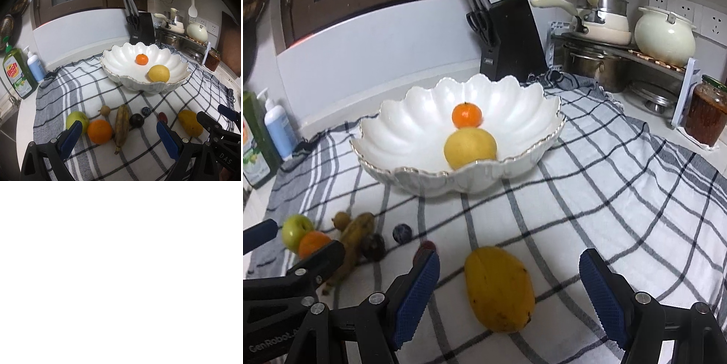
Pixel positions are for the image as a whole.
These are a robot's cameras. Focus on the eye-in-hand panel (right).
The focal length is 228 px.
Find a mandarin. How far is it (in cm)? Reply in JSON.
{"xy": [466, 114], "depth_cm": 33.1}
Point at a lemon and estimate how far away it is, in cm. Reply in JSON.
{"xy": [470, 147], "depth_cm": 23.1}
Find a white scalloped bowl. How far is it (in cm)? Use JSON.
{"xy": [388, 129], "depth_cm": 31.3}
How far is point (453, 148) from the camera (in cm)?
22.7
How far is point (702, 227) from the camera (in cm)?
20.8
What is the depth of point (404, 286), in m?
0.080
